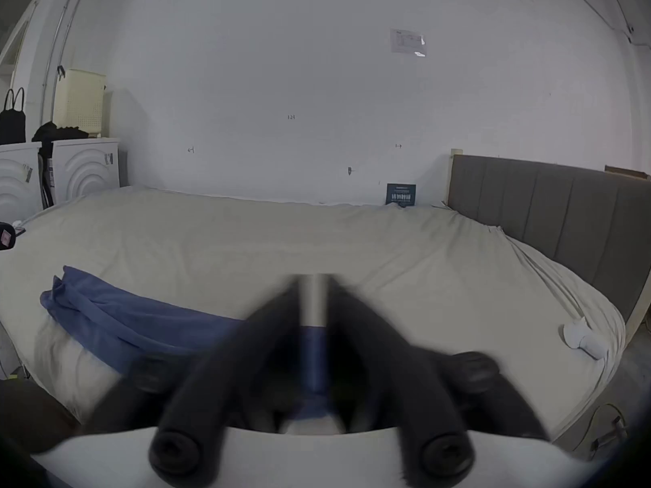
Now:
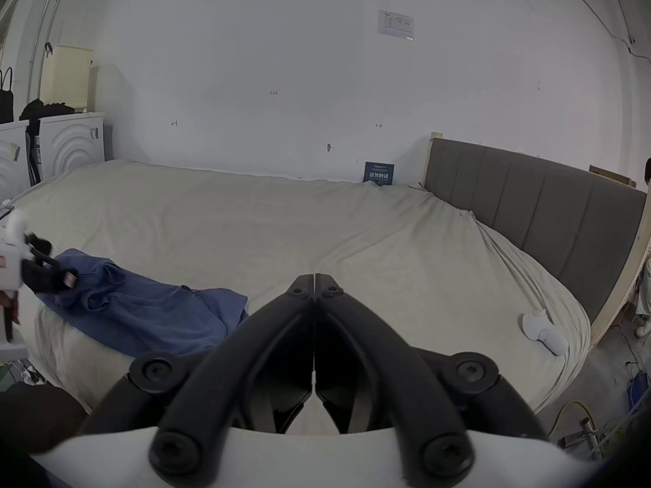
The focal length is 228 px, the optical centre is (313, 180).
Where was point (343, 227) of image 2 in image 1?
[375, 252]
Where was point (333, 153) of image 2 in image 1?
[353, 176]
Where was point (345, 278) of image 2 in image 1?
[385, 306]
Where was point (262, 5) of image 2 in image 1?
[275, 29]
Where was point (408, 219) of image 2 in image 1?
[438, 240]
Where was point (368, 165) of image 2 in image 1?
[390, 186]
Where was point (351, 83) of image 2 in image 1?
[368, 104]
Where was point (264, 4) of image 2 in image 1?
[276, 28]
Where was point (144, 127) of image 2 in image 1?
[159, 153]
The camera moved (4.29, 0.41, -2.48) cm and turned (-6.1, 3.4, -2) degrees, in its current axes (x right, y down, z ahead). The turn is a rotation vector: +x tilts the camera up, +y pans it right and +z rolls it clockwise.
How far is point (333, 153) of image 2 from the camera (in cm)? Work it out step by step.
In image 1: (353, 176)
Lens distortion: small
Corrected for the turn = (353, 176) rotated by (6.1, -3.4, 2) degrees = (340, 153)
Disparity in x = 340 - 333 = 7 px, too small to triangulate
Depth by eye ≈ 131.0 cm
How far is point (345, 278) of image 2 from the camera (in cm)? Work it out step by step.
In image 1: (385, 306)
Lens distortion: too large to triangulate
Depth by eye ≈ 45.2 cm
